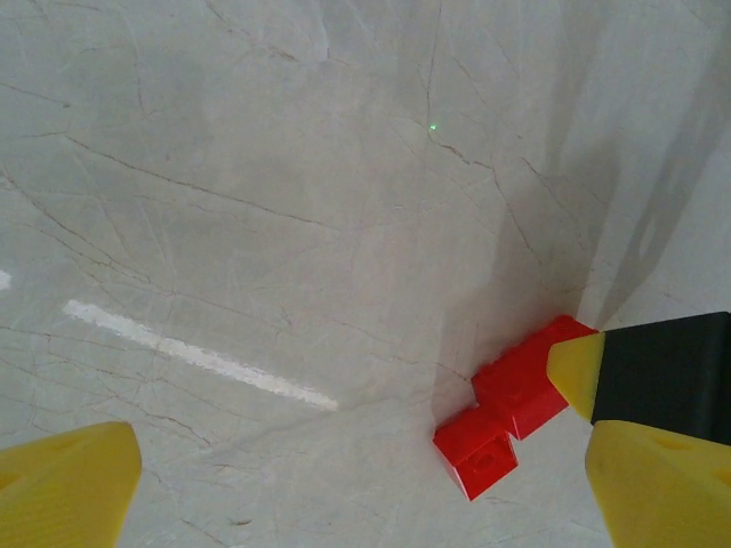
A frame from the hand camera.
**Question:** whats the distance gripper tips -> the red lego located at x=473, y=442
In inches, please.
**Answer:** Distance is 5.4 inches.

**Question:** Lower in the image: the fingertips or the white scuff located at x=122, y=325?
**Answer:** In the image, the fingertips appear lower than the white scuff located at x=122, y=325.

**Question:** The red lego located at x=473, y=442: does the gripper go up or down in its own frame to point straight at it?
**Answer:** Move the gripper down.

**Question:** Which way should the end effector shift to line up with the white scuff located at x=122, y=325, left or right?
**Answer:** Left, judging by the image.

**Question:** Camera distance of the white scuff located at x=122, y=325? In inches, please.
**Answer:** Estimated at 5.9 inches.

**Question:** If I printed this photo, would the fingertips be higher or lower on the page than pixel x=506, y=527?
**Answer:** The fingertips are higher in the photo.

